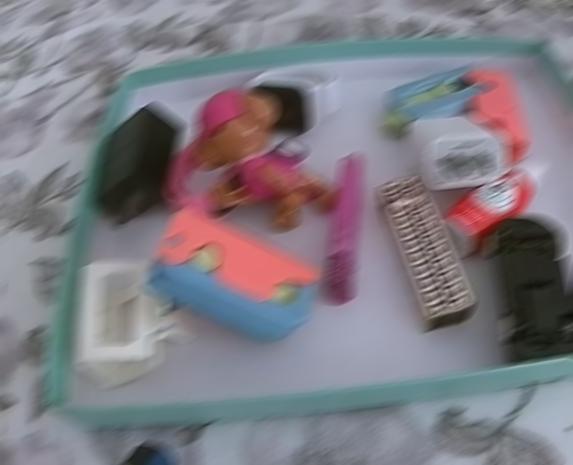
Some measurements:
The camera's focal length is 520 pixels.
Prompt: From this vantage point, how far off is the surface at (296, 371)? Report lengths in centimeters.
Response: ~22.1 centimeters

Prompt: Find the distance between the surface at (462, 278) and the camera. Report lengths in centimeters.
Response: ~23.6 centimeters

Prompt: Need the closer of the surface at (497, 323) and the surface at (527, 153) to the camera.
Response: The surface at (497, 323)

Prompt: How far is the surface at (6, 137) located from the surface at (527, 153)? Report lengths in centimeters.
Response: ~38.1 centimeters

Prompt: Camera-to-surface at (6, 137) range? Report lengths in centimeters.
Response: ~36.9 centimeters

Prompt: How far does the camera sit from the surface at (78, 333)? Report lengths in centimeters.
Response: ~21.4 centimeters

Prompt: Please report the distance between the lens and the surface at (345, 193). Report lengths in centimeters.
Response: ~25.7 centimeters

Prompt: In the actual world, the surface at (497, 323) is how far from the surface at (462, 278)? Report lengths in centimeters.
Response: ~2.8 centimeters

